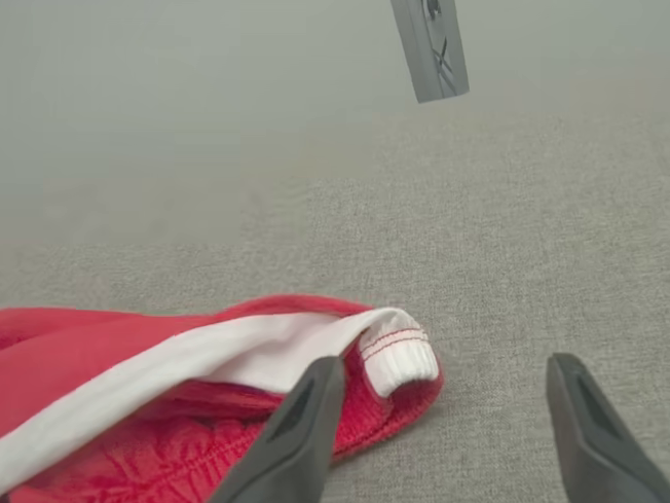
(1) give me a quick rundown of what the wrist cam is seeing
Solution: A red and white piece of fabric, apparently a garment, lies on a grey textured surface at the lower left. Two dark grey gripper fingers come in from the bottom edge, the left one overlapping the fabric. A grey metal-looking bar with a slot pokes in from the top.
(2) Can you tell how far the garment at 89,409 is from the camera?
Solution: 0.152 m.
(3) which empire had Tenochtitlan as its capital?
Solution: The Aztec Empire.
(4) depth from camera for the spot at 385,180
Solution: 0.304 m.
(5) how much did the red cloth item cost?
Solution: Can't tell, nothing in the photo shows its price.
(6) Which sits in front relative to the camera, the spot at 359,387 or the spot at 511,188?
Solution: The spot at 359,387.
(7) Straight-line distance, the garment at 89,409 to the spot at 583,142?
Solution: 0.260 m.
